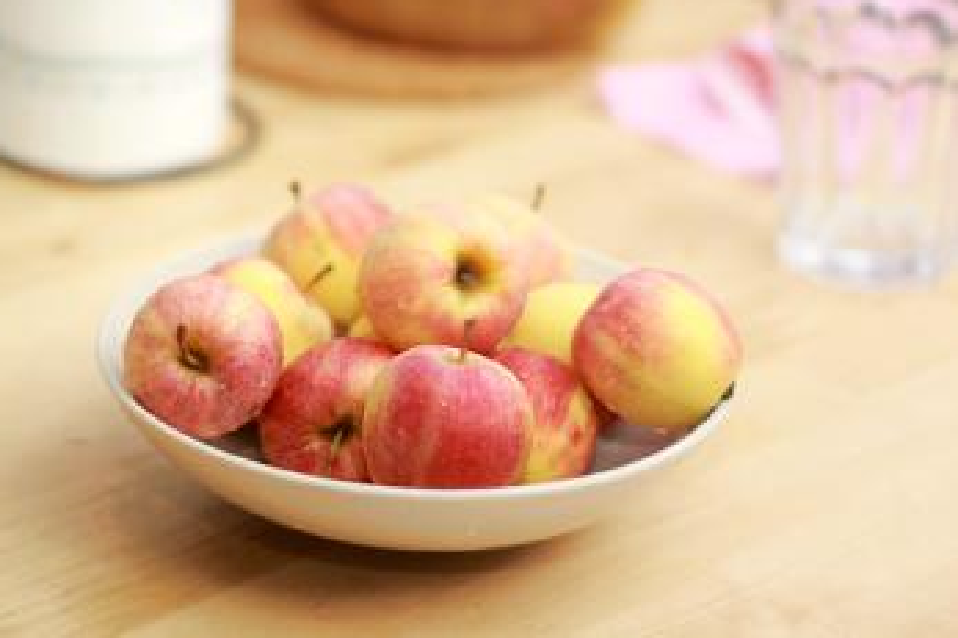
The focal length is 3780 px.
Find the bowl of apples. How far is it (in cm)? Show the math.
Location: (418, 374)
Edge pixels: (98, 357), (732, 385)
Size in the image = sqrt((732 - 98)**2 + (385 - 357)**2) = 635 px
Real size ~ 25.0 cm
Depth = focal length * real size / size in the image = 3780 * 25.0 / 635 = 148.8 cm
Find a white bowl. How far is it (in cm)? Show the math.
Location: (396, 504)
Edge pixels: (120, 404), (666, 470)
Size in the image = sqrt((666 - 120)**2 + (470 - 404)**2) = 550 px
Real size ~ 21.3 cm
Depth = focal length * real size / size in the image = 3780 * 21.3 / 550 = 146.4 cm
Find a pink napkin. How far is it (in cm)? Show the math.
Location: (705, 106)
Edge pixels: (597, 87), (774, 117)
Size in the image = sqrt((774 - 597)**2 + (117 - 87)**2) = 180 px
Real size ~ 9.4 cm
Depth = focal length * real size / size in the image = 3780 * 9.4 / 180 = 197.4 cm
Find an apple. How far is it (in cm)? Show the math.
Location: (202, 354)
Edge pixels: (183, 280), (222, 435)
Size in the image = sqrt((222 - 183)**2 + (435 - 280)**2) = 160 px
Real size ~ 6.2 cm
Depth = focal length * real size / size in the image = 3780 * 6.2 / 160 = 146.5 cm
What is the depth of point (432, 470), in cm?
144.7
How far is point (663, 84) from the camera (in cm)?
200.1
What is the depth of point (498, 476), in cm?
145.3
